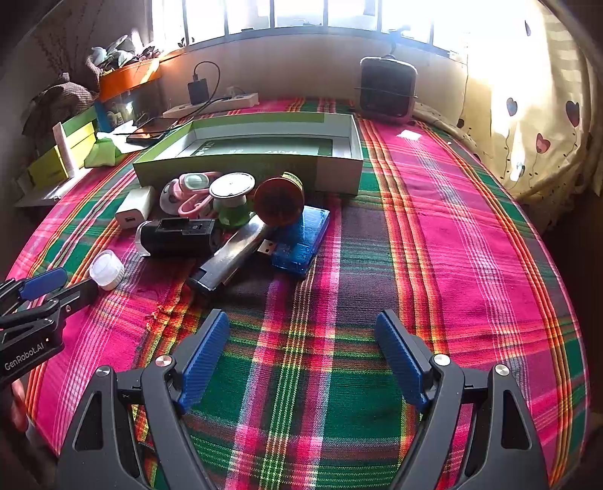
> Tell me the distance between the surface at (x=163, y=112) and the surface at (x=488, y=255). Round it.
36 in
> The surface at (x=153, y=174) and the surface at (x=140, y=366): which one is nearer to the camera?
the surface at (x=140, y=366)
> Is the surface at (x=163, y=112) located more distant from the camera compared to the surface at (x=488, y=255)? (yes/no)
yes
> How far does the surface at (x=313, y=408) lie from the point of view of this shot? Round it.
4 in
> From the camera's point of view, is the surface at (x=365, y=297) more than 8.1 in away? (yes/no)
no
